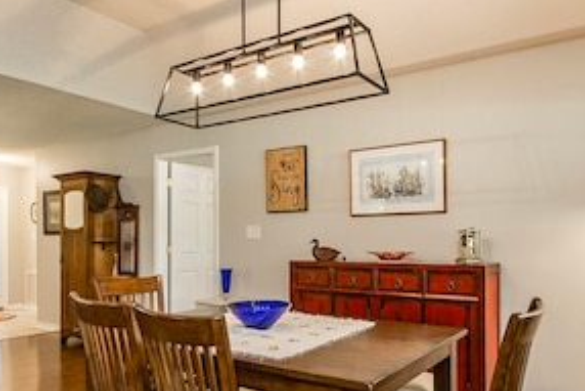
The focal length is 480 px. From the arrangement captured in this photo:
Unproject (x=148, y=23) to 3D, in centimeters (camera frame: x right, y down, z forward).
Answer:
(-111, -133, 406)

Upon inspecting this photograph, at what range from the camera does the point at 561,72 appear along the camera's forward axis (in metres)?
3.01

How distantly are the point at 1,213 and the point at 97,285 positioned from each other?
663cm

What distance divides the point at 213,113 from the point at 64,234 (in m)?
2.26

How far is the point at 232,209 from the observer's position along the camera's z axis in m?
4.63

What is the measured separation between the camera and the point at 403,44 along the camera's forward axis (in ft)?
11.2

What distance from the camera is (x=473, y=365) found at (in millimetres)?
2789

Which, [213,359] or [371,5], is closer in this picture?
[213,359]

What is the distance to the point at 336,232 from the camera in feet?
12.9

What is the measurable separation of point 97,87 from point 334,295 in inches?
105

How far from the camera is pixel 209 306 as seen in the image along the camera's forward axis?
2.94 metres

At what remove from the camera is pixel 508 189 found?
3144mm

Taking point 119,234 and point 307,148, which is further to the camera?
point 119,234

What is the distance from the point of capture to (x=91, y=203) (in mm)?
5342

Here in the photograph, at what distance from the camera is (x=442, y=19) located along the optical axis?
10.5 ft

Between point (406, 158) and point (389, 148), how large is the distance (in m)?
0.16

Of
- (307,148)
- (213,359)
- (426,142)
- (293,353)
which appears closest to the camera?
(213,359)

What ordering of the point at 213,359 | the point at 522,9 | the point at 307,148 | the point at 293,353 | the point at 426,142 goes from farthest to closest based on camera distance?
the point at 307,148
the point at 426,142
the point at 522,9
the point at 293,353
the point at 213,359

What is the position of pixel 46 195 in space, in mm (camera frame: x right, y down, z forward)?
(-3155, 53, 6567)

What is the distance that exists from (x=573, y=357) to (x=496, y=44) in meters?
2.07

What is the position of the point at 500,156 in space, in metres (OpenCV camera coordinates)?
(1.43, -0.25, 3.19)

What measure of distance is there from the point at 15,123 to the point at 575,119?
5.14 meters
